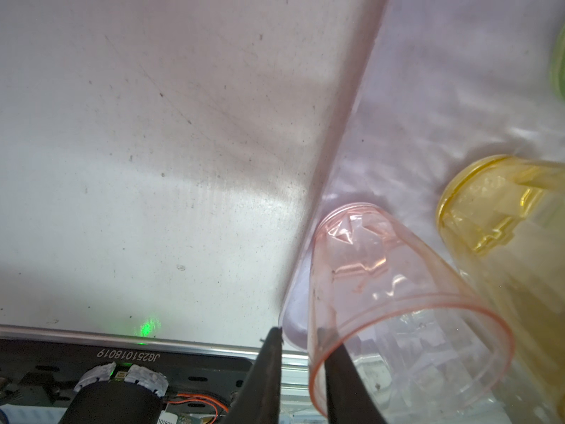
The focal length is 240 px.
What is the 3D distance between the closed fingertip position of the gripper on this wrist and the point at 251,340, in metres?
0.118

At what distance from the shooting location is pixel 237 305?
0.587 feet

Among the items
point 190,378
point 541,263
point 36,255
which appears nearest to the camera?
point 541,263

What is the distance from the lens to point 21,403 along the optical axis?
0.191 m

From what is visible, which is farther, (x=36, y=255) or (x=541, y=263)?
(x=36, y=255)

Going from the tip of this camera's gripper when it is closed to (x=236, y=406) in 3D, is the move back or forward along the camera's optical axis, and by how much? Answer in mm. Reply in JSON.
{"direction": "back", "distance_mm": 35}

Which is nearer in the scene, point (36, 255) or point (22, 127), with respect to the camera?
point (22, 127)

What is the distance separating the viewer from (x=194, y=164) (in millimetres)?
130

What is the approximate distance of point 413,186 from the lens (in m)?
0.132

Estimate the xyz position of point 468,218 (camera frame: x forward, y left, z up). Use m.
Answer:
(0.112, -0.094, -0.003)

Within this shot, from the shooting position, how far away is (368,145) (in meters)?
0.122

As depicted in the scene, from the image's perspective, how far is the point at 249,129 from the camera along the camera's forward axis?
0.121m

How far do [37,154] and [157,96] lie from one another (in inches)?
2.80

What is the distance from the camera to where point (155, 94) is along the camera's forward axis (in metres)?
0.115

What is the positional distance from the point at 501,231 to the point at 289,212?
0.336 feet

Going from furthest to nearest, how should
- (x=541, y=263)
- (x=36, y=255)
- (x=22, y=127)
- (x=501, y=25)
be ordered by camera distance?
1. (x=36, y=255)
2. (x=22, y=127)
3. (x=501, y=25)
4. (x=541, y=263)

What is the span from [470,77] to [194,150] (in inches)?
5.54

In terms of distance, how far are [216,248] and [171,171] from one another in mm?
51

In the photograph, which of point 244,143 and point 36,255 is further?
point 36,255

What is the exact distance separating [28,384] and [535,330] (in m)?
0.315

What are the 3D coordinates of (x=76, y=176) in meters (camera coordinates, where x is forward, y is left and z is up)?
(0.135, 0.109, 0.018)

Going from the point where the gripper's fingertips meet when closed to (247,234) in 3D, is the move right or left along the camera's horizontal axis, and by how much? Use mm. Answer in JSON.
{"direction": "left", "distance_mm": 29}

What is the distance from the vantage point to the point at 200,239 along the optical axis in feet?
0.498

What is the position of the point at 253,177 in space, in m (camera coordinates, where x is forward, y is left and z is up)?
(0.133, 0.016, 0.018)

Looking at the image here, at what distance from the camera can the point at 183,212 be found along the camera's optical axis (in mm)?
143

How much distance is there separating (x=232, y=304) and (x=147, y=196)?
0.297 ft

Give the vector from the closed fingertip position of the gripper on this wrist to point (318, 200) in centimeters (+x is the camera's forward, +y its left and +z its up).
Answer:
(4.1, -1.4, 5.5)
